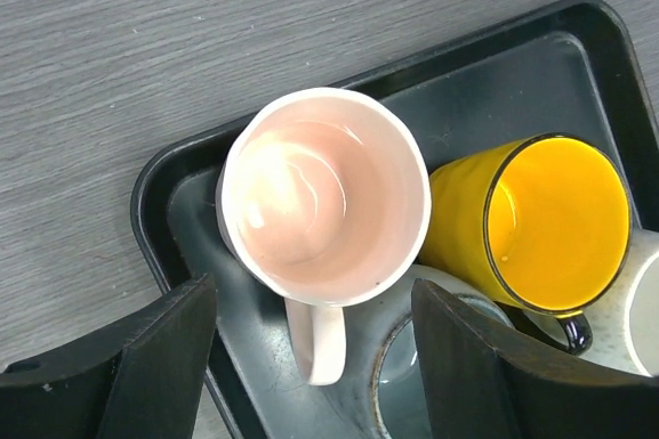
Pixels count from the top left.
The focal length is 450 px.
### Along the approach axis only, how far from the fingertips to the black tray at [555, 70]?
20.8 centimeters.

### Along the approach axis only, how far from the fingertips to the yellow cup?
10.4 centimeters.

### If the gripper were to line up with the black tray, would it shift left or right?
Right.

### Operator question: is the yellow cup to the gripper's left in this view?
No.

